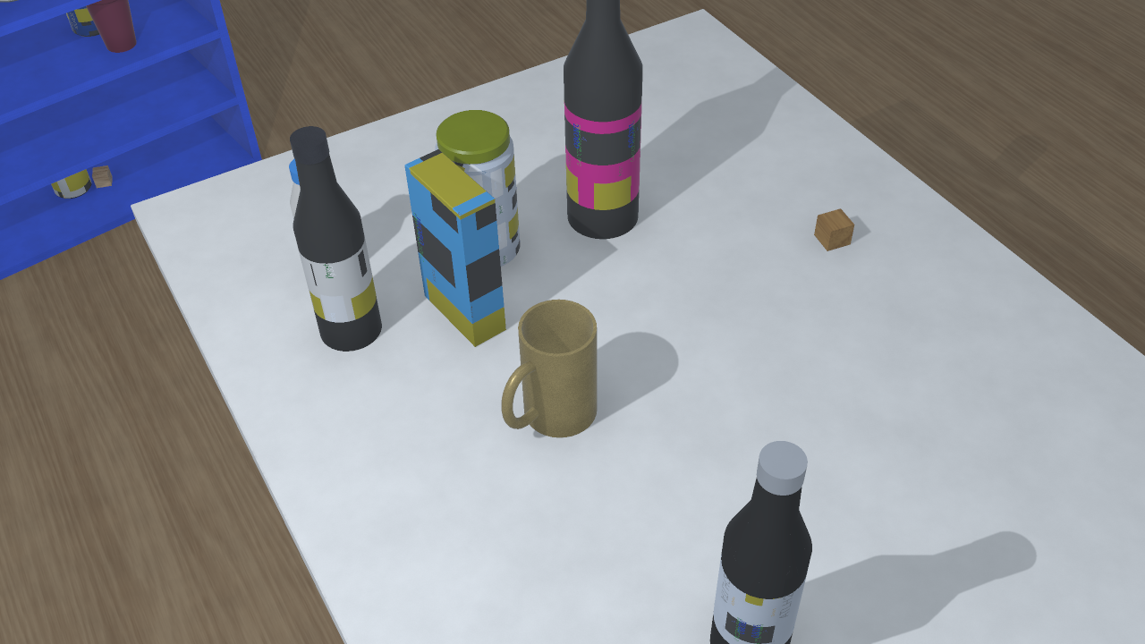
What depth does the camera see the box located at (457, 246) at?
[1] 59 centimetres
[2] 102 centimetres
[2] 102 centimetres
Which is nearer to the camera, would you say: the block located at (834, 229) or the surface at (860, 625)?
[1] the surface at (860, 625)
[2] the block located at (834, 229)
[1] the surface at (860, 625)
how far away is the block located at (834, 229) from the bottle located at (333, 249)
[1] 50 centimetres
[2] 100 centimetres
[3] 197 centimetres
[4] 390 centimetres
[1] 50 centimetres
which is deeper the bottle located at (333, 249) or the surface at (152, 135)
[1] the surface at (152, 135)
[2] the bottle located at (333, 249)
[1] the surface at (152, 135)
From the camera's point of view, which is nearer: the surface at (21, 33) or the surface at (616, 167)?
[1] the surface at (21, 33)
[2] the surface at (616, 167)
[2] the surface at (616, 167)
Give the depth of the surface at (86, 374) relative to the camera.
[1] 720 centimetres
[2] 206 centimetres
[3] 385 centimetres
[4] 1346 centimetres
[2] 206 centimetres
